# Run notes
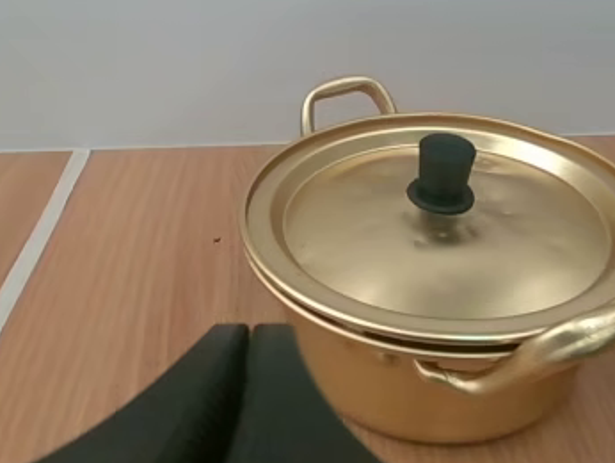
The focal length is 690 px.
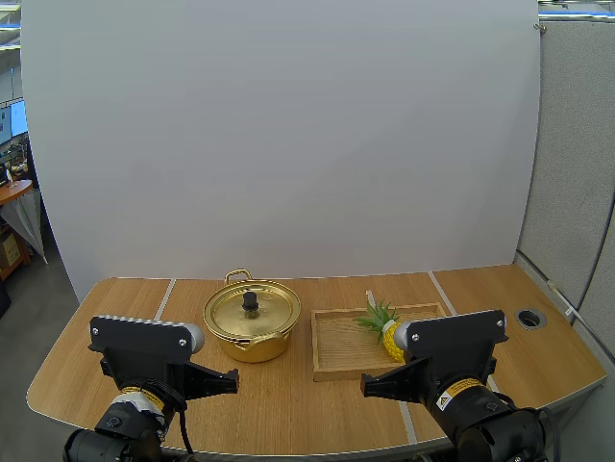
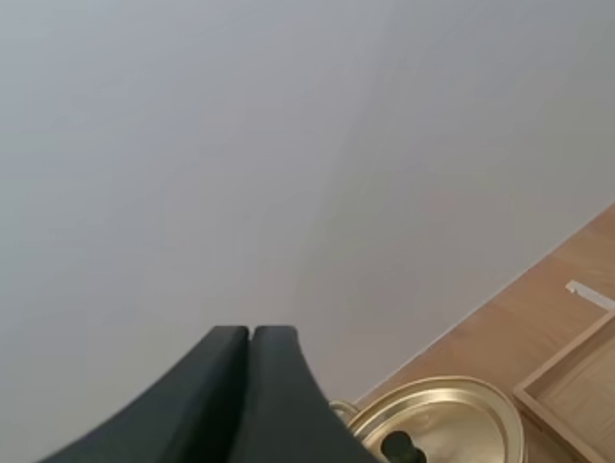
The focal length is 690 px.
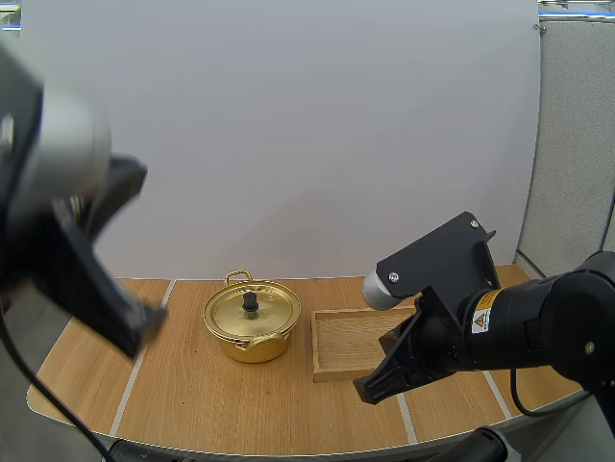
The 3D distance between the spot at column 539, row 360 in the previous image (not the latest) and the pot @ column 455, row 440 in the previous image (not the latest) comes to 16.5 cm.
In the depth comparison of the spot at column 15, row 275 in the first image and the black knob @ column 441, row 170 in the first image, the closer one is the black knob @ column 441, row 170 in the first image.
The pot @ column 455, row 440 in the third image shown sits 50.9 cm from the camera.
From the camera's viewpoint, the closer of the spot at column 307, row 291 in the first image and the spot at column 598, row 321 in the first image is the spot at column 598, row 321 in the first image.
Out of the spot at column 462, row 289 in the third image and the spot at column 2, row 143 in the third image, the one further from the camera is the spot at column 462, row 289 in the third image.
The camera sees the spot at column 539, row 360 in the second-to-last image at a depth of 63.2 cm.
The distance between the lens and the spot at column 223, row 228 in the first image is 41.4 cm.
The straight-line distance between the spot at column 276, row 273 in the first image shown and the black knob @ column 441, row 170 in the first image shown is 7.7 cm.
